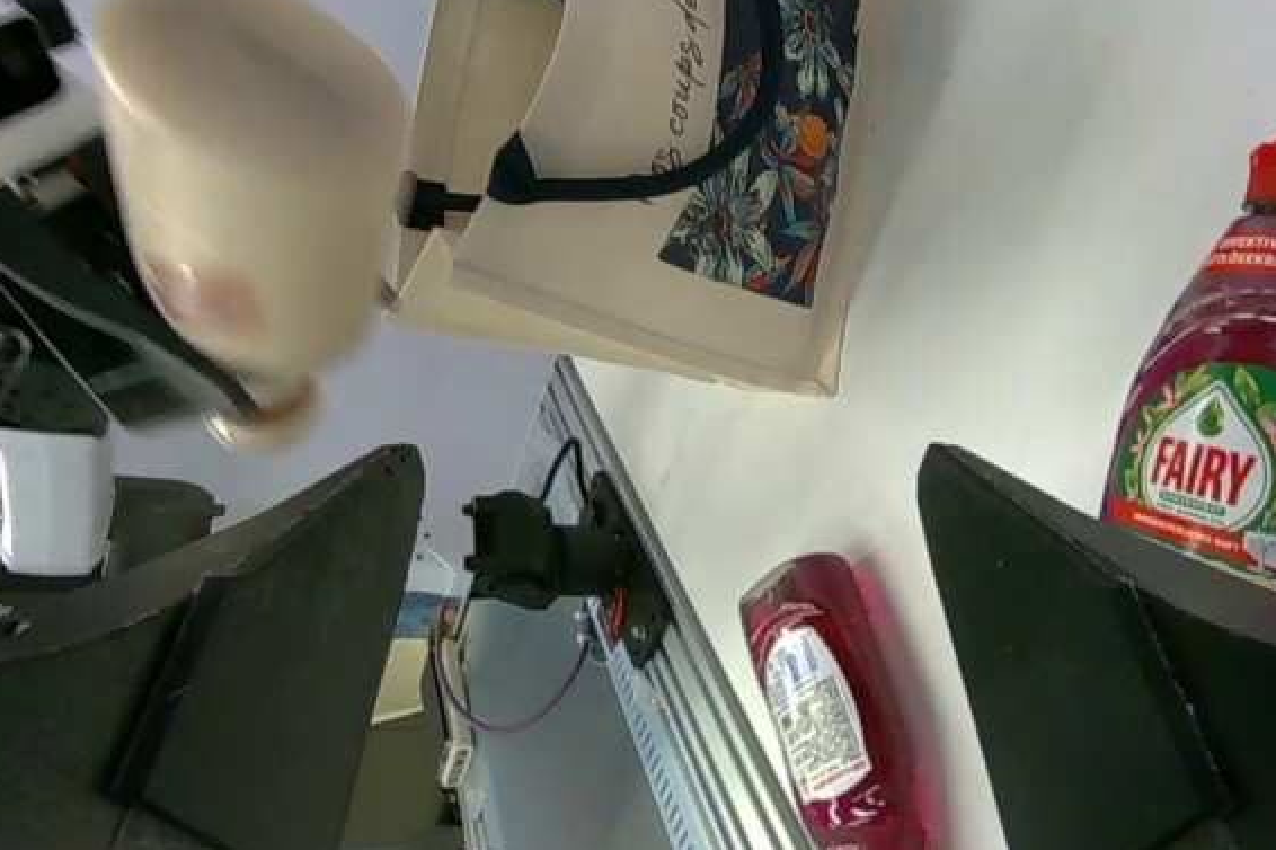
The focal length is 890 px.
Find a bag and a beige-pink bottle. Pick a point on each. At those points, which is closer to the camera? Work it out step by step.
Bag: at (641, 122), depth ≈ 45.3 cm
Beige-pink bottle: at (255, 122), depth ≈ 22.9 cm
Depths: 22.9 < 45.3
Closer to the camera: beige-pink bottle
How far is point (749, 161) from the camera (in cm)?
51.2
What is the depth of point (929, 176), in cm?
52.5
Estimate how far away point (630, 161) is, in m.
0.461
